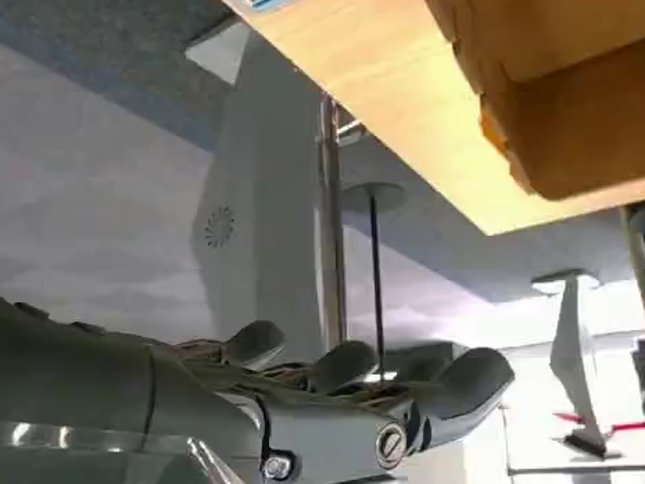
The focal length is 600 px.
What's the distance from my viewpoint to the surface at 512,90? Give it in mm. about 282 millimeters
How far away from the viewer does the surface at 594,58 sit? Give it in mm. about 271 millimeters
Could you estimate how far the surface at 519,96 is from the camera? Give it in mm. about 286 millimeters
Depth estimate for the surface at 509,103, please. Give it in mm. about 274 millimeters
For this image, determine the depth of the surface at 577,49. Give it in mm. about 269 millimeters
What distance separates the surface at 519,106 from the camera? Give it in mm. about 283 millimeters
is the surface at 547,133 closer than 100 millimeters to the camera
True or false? false
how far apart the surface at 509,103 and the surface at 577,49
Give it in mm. about 39 millimeters
